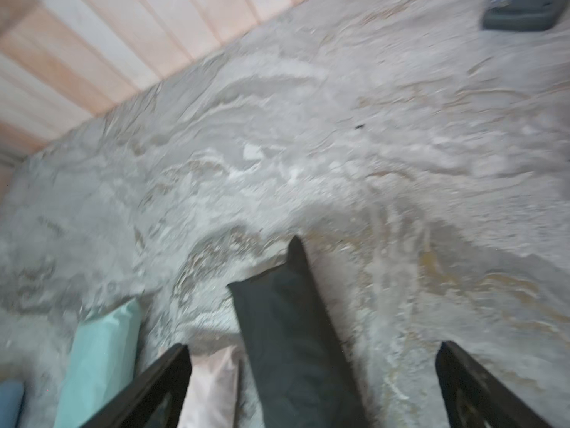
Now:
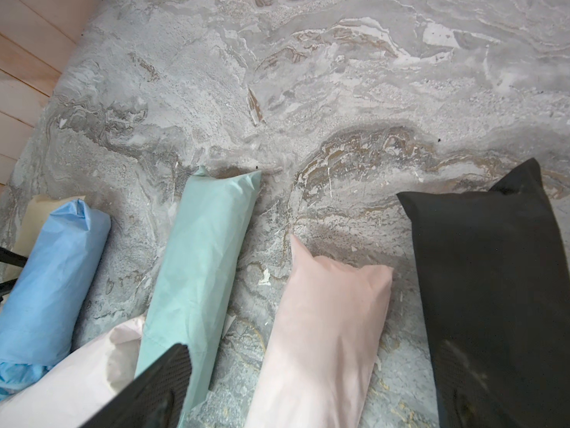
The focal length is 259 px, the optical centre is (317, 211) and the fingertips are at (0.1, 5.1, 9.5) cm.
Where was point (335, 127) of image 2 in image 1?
[196, 239]
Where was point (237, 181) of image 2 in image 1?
[113, 315]
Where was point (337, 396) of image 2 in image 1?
out of view
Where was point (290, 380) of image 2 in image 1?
out of view
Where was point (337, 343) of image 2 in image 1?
out of view
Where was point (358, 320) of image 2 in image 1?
[200, 406]
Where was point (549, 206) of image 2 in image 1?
[308, 266]
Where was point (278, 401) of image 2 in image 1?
out of view
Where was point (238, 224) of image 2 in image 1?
[118, 353]
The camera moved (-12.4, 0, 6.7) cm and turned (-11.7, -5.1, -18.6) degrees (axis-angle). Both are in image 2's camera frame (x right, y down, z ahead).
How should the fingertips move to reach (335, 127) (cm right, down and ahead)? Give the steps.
In image 1: (196, 239)
Lens distortion: small
With the camera's turn undone = (196, 239) rotated by (11.7, 5.1, 18.6) degrees = (227, 151)
Disparity in x = 227 - 335 = -108 px
Pixels from centre = 227 - 317 = -90 px
Depth = (focal length * move right - pixels from centre * move ahead) / disparity = (259 * (-12.4) - (-90) * 6.7) / (-108) = (-3211.6 - (-603)) / (-108) = -2608.6 / (-108) = 24.2 cm
Right of the camera ~ 1.7 cm
Down from the camera ~ -7.2 cm
From the fingertips = (right, down, depth) - fingertips = (1.7, -7.2, 24.2) - (0.1, 5.1, 9.5) = (1.6, -12.3, 14.7) cm
Between the fingers? no
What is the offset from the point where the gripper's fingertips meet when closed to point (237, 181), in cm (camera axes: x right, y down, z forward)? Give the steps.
In image 1: (113, 315)
Lens distortion: small
With the camera's turn undone = (113, 315) rotated by (11.7, 5.1, 18.6) degrees = (142, 195)
Disparity in x = 142 - 237 = -95 px
Pixels from centre = 142 - 317 = -175 px
Depth = (focal length * move right - pixels from centre * move ahead) / disparity = (259 * (-12.4) - (-175) * 6.7) / (-95) = (-3211.6 - (-1172.5)) / (-95) = -2039.1 / (-95) = 21.5 cm
Right of the camera ~ -6.6 cm
Down from the camera ~ -2.3 cm
From the fingertips = (right, down, depth) - fingertips = (-6.6, -2.3, 21.5) - (0.1, 5.1, 9.5) = (-6.7, -7.4, 12.0) cm
Between the fingers? no
